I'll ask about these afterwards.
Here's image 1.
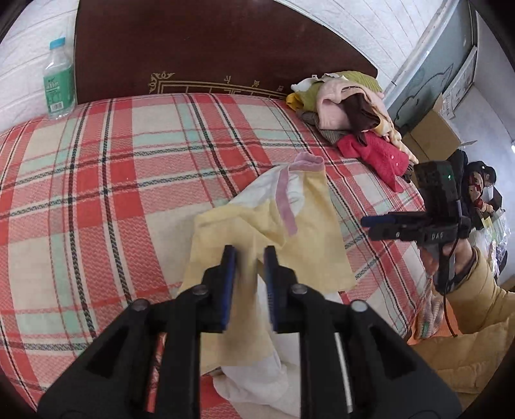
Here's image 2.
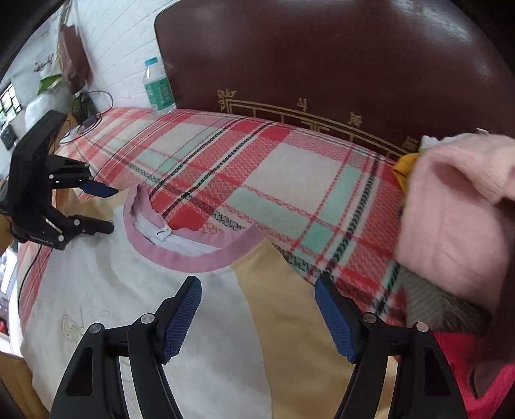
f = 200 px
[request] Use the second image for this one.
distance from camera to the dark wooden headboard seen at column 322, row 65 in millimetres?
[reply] 176 mm
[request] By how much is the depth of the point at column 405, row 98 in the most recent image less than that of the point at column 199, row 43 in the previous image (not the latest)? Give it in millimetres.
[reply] 121 mm
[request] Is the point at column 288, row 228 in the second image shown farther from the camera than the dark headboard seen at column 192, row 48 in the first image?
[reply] no
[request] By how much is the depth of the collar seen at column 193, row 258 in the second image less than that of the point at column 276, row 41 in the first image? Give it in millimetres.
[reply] 159 mm
